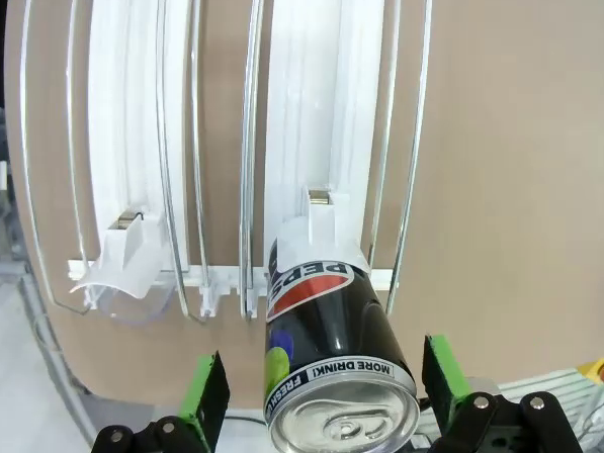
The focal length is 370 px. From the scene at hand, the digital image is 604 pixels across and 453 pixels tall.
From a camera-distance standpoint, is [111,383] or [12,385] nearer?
[111,383]

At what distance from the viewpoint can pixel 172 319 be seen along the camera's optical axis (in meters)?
0.268

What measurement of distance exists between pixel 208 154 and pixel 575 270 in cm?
33.0

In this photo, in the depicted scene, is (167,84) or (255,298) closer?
(167,84)

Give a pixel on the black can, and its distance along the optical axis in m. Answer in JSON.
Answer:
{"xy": [332, 335], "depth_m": 0.123}

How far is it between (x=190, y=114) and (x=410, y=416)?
19.9 centimetres

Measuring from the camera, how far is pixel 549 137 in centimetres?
23.1

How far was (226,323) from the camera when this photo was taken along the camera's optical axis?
27.1cm

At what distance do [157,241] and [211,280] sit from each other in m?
0.049

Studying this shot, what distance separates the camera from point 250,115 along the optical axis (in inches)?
8.38

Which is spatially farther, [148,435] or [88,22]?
[88,22]

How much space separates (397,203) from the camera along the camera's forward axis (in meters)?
0.245

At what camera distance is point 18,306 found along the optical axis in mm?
1158

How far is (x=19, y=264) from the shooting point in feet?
3.850

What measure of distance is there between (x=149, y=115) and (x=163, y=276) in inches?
4.30

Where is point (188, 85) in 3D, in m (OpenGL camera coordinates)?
(-0.069, 0.086, -0.206)

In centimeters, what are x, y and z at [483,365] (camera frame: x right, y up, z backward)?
(17.5, -13.3, -30.7)

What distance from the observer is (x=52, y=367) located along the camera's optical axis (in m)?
1.309
